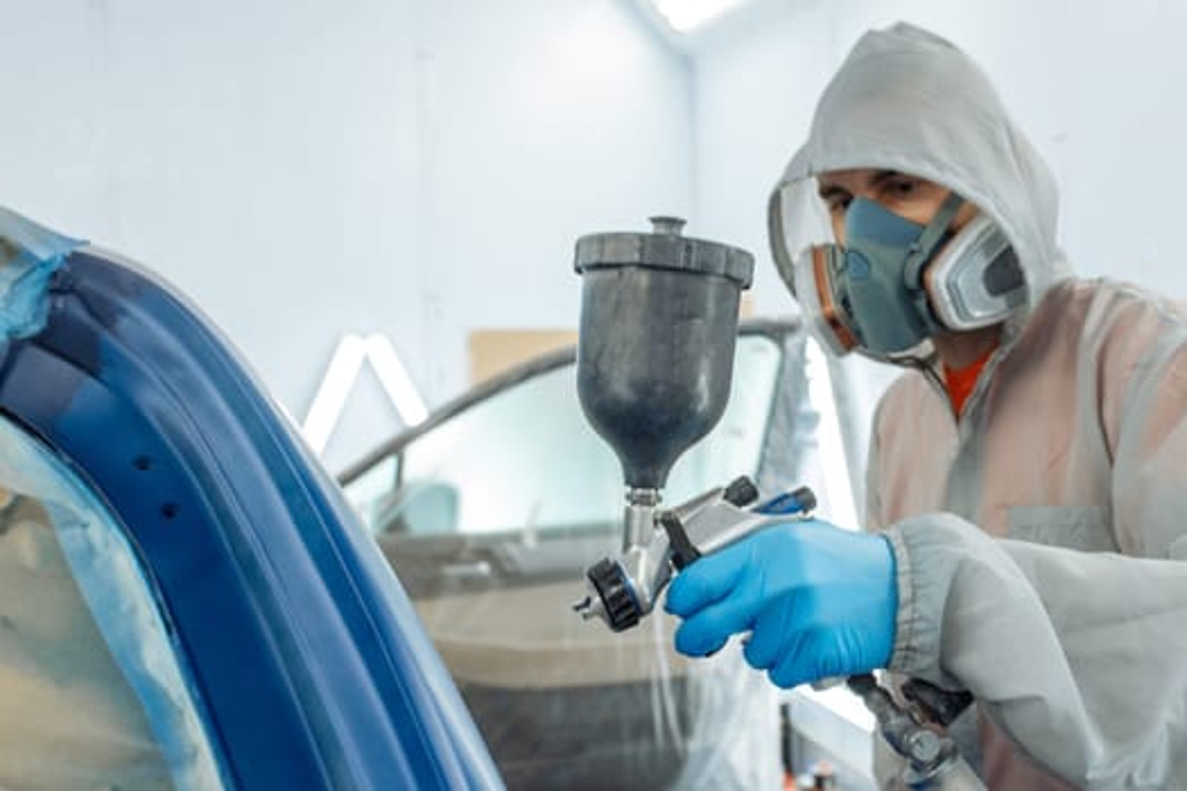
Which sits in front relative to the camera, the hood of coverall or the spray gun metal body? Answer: spray gun metal body
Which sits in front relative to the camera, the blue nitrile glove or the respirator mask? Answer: blue nitrile glove
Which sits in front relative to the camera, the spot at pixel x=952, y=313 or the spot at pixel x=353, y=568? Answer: spot at pixel x=353, y=568
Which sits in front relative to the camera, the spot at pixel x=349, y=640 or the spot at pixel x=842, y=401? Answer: spot at pixel x=349, y=640
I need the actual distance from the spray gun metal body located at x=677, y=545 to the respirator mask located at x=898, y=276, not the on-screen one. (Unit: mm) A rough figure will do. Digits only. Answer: 383
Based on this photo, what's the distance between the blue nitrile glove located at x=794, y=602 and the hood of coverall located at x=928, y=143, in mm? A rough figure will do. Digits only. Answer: 408
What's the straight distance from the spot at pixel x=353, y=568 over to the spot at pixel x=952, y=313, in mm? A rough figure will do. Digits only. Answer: 541
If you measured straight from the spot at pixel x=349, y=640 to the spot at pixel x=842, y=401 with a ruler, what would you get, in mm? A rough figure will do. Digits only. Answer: 967
